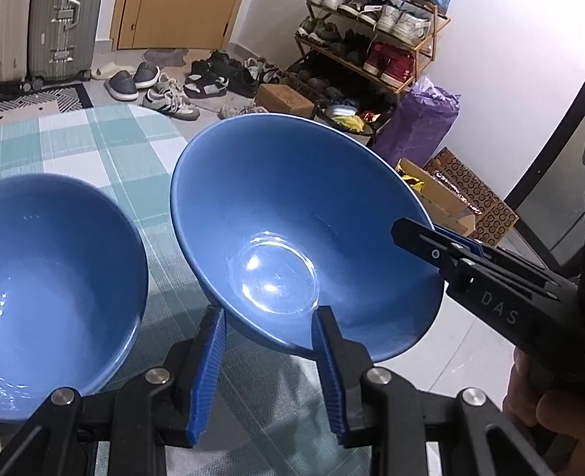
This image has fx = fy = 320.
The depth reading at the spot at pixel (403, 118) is 1.46 m.
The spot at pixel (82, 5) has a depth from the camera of 1.13 m.
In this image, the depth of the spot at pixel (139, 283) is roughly 0.20 m.
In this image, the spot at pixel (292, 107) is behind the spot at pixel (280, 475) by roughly 1.46 m.
